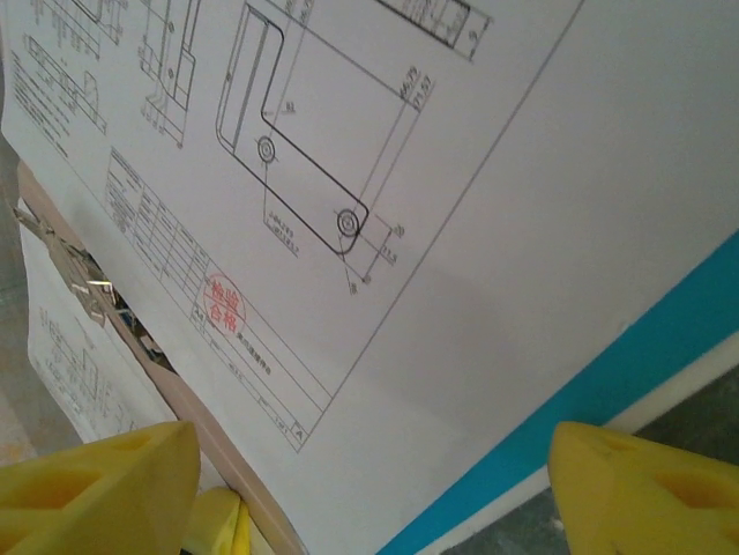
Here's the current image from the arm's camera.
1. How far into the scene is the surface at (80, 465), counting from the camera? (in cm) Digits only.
7.1
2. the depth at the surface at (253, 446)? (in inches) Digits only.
7.6
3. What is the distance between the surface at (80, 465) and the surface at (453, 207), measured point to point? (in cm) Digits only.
8.5
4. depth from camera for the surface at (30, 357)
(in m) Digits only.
0.419
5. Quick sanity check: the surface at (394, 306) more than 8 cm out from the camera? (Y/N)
Y
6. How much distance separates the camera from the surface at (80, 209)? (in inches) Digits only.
9.4
